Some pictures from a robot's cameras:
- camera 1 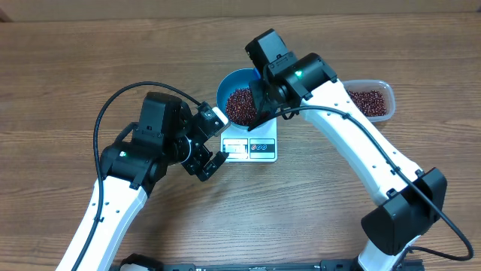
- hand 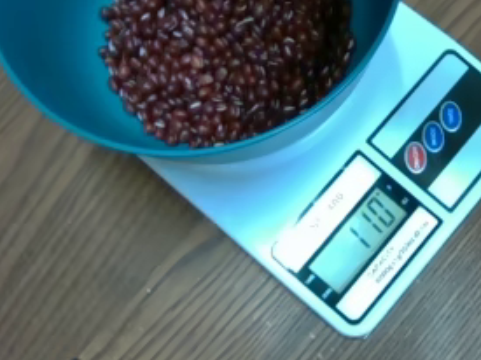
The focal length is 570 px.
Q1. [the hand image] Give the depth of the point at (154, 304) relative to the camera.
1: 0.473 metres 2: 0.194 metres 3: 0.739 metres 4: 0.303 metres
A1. 4

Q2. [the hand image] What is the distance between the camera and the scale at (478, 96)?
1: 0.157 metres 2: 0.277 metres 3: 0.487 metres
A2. 2

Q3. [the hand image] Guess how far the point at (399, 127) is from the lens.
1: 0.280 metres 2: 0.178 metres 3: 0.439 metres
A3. 1

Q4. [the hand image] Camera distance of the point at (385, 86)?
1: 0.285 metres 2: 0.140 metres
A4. 1

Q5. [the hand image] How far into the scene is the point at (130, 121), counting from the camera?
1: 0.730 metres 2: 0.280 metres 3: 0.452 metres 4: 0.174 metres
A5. 2

